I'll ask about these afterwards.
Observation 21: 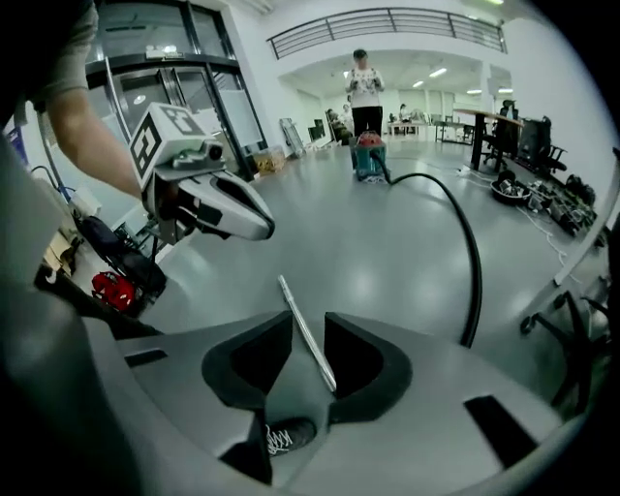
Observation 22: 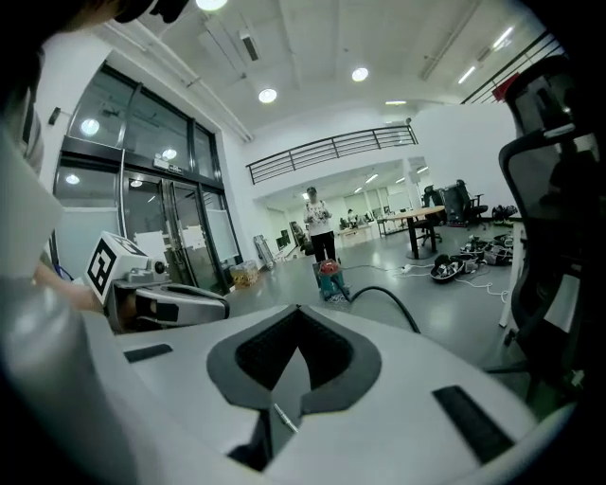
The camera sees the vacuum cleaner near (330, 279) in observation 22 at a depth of 1.73 m.
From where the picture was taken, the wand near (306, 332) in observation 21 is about 0.52 m away.
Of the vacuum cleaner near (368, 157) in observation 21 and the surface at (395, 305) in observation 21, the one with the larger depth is the vacuum cleaner near (368, 157) in observation 21.
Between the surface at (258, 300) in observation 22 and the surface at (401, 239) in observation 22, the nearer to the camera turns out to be the surface at (258, 300) in observation 22.
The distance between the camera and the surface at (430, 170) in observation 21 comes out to 1.33 m.
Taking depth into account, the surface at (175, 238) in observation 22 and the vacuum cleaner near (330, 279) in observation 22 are 2.54 m apart.
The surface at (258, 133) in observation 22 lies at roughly 4.60 m from the camera.
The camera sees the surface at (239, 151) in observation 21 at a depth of 2.42 m.
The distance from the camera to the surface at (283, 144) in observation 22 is 4.52 m.
